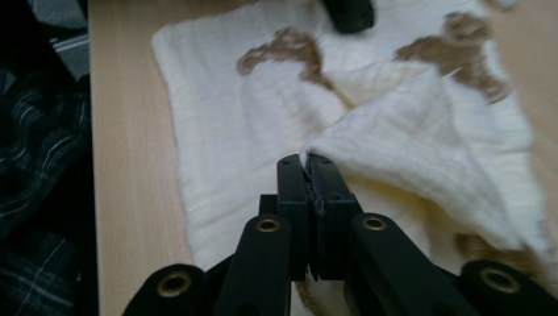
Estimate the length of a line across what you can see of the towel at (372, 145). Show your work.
Actual span ≈ 19.7 cm
Edges: (177, 145), (529, 145)
Span in pixels = 529 - 177 = 352 px
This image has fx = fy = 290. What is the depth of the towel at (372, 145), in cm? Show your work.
Depth = focal length · actual span / span in pixels = 290 · 19.7 / 352 = 16.2 cm
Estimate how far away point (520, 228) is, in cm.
13.2
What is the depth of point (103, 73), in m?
0.207
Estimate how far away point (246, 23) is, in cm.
21.5
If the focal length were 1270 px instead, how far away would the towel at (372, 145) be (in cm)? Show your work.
Depth = focal length · actual span / span in pixels = 1270 · 19.7 / 352 = 71.1 cm
